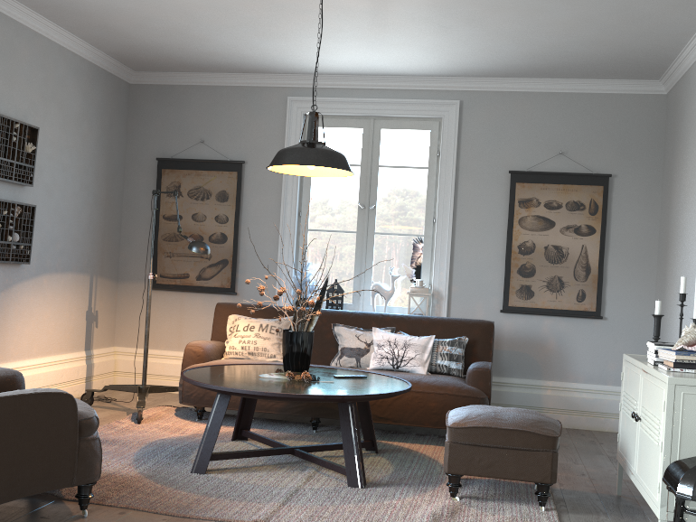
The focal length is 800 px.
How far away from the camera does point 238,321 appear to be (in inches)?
237

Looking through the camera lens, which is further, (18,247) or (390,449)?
(18,247)

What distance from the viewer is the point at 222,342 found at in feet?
20.1

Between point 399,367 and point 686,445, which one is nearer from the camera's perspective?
point 686,445

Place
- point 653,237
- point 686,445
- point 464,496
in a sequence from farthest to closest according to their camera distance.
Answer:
point 653,237 → point 464,496 → point 686,445

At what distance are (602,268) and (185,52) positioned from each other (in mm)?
3649

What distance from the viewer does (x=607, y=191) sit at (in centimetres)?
625

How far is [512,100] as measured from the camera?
21.1ft

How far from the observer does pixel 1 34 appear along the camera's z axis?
526cm

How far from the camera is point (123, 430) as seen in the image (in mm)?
5064

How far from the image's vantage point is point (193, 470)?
13.6 feet

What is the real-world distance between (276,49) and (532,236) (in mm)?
2449

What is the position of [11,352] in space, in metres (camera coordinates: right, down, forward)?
(-2.31, 0.63, 5.53)

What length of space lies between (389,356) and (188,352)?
141cm

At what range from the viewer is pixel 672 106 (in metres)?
5.99

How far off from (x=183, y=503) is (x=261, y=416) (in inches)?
93.6

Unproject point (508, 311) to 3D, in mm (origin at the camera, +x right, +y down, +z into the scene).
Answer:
(1277, 400, 6349)

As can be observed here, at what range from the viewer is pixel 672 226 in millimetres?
5707

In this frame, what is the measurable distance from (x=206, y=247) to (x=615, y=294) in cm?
319

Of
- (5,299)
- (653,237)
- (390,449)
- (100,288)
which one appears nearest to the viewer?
(390,449)

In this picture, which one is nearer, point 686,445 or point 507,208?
point 686,445

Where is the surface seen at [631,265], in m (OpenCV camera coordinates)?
(2.21, 0.04, 6.23)

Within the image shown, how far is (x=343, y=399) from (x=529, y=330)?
2.79 metres
